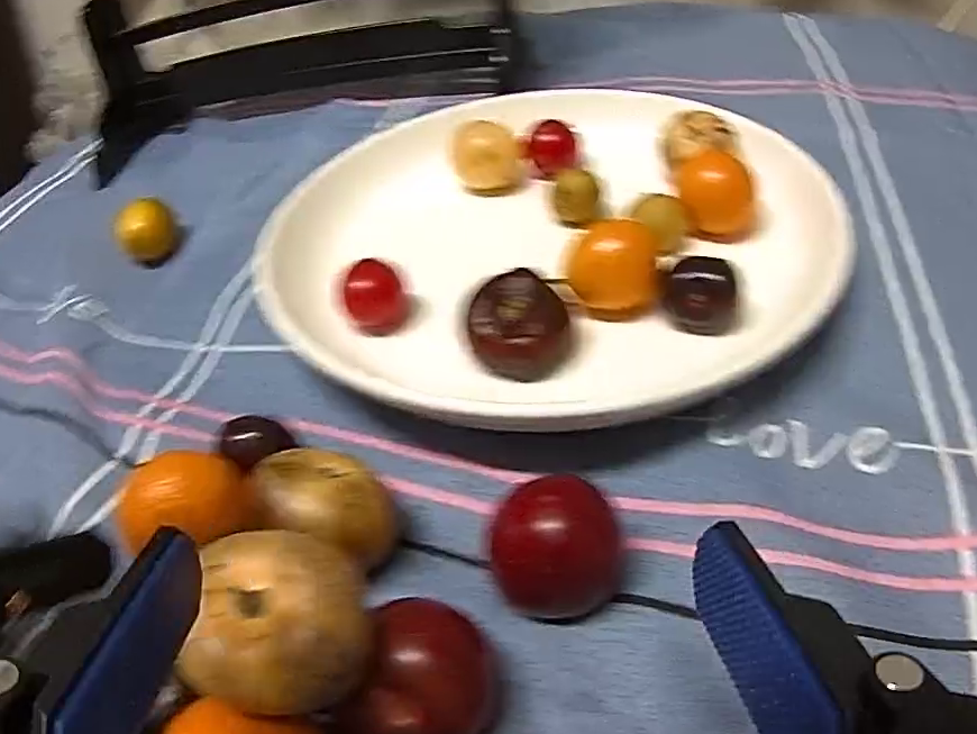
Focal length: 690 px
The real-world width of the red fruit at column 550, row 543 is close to 4 centimeters.
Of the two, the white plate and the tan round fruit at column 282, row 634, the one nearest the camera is the tan round fruit.
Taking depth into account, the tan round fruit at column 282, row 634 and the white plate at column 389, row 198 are 27 centimeters apart.
